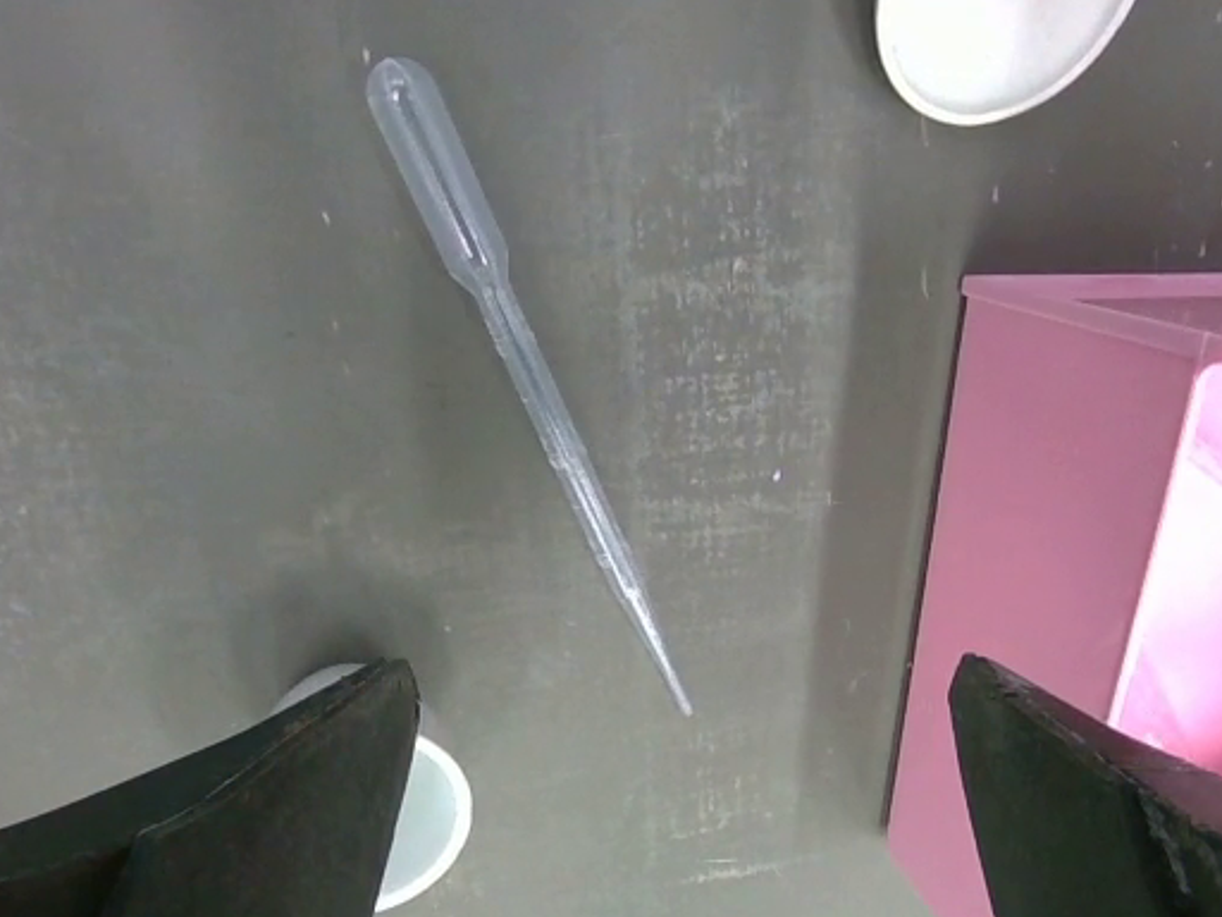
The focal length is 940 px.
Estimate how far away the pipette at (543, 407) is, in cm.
20.3
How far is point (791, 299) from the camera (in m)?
0.201
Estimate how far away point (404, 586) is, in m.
0.200
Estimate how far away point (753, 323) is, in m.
0.200
